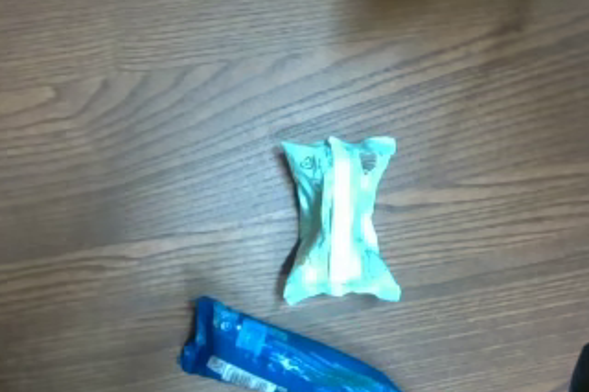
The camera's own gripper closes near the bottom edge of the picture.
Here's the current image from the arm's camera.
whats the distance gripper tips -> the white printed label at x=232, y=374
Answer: 13 inches.
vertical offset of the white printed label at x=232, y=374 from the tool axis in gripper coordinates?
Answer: Down: 9 inches.
